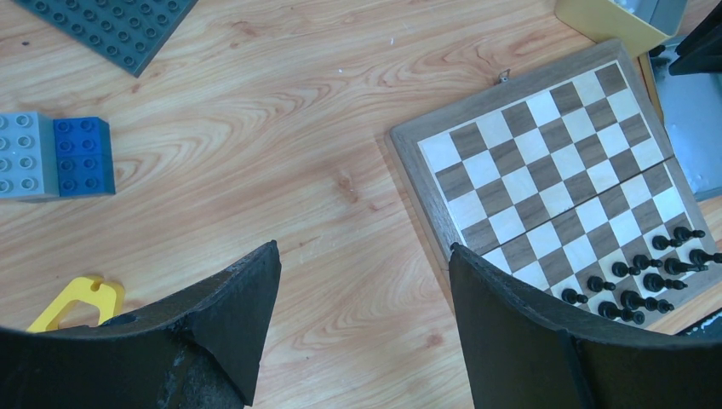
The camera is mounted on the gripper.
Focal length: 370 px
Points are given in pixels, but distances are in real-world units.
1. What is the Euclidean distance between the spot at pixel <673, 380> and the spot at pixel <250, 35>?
15.3in.
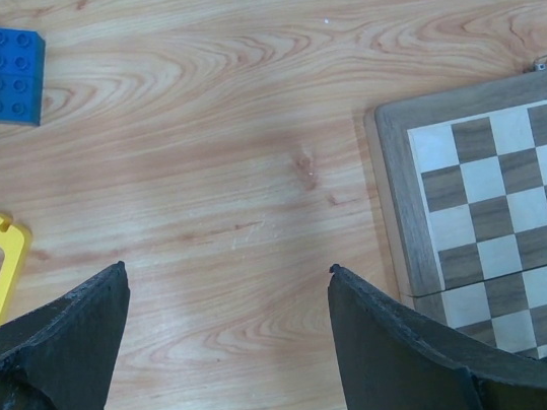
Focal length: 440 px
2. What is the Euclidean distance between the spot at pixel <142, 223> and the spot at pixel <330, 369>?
7.3in.
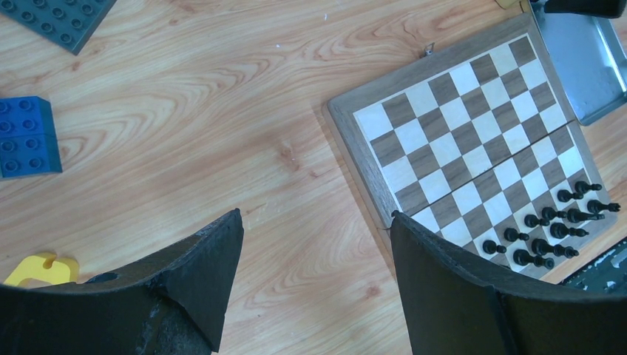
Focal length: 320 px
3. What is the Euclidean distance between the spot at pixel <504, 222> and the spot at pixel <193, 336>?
14.4in.
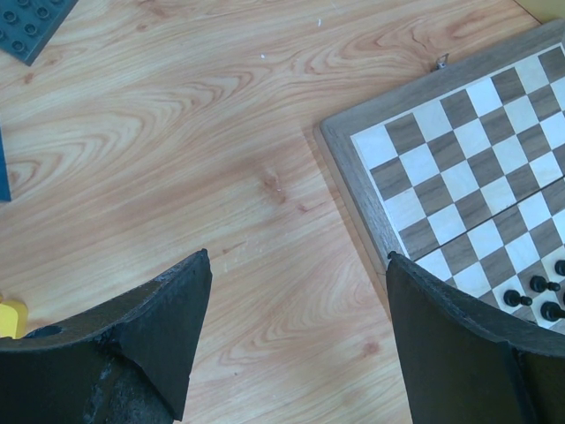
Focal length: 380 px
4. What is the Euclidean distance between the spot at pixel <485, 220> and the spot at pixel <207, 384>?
11.2in.
